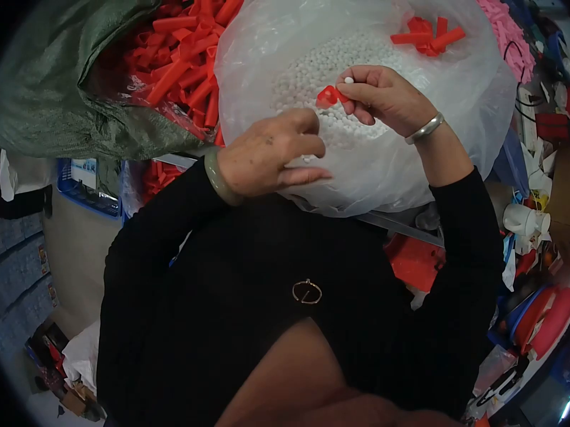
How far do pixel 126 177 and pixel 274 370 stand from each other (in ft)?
2.953

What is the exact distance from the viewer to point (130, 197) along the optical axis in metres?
0.750

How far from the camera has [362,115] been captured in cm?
22.4

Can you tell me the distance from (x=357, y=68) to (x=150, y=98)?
12.27 inches

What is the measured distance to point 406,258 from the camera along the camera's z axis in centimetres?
64.7

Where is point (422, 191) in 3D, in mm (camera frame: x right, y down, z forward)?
(214, -34, 292)

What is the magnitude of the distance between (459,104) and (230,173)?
1.087 ft

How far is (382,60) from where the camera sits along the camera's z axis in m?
0.314

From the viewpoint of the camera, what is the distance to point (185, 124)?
31.6cm

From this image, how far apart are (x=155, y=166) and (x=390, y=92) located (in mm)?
943

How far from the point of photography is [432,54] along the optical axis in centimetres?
27.7

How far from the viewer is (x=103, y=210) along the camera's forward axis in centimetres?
81.7

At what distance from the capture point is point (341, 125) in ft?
1.192

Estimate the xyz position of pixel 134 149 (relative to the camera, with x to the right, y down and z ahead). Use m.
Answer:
(-0.262, -0.109, 0.302)

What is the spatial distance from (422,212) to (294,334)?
404mm

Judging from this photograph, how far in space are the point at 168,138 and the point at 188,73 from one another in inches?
4.50

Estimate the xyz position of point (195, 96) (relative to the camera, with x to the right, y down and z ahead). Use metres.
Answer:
(-0.156, -0.199, 0.314)

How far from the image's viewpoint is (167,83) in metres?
0.265
